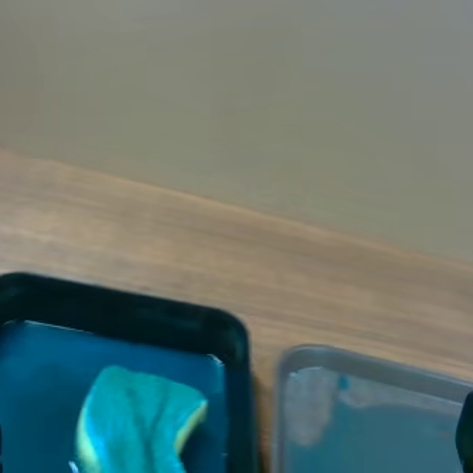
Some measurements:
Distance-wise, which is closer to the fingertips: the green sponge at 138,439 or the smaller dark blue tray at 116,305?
The green sponge
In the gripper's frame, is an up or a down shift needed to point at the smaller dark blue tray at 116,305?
Down
